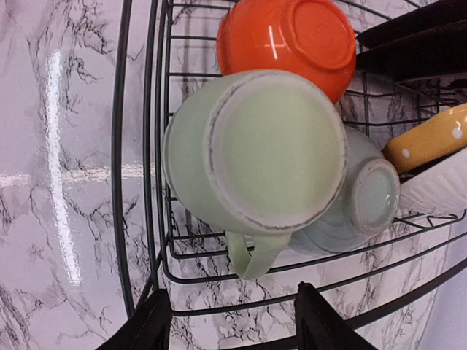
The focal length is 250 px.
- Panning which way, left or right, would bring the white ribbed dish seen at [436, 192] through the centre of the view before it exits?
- right
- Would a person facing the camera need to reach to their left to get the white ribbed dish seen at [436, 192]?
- yes
